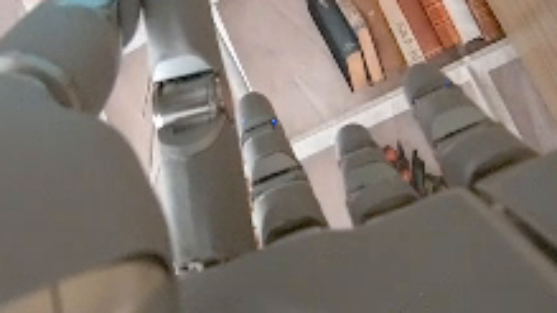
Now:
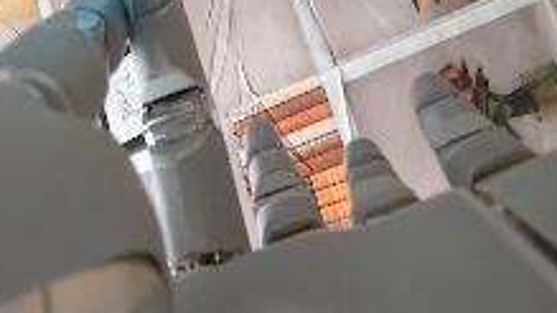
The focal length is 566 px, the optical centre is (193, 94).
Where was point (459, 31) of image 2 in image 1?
[394, 113]
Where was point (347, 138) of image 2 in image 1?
hidden
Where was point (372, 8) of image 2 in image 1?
[309, 91]
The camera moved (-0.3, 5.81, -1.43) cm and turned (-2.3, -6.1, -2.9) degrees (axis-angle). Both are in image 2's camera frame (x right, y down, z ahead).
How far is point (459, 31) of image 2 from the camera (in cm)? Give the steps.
In image 1: (394, 113)
Lens distortion: small, but non-square pixels can throw off triangulation
Depth ≈ 51.2 cm
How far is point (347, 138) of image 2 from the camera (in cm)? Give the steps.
In image 1: hidden, so can't triangulate
Depth ≈ 54.1 cm
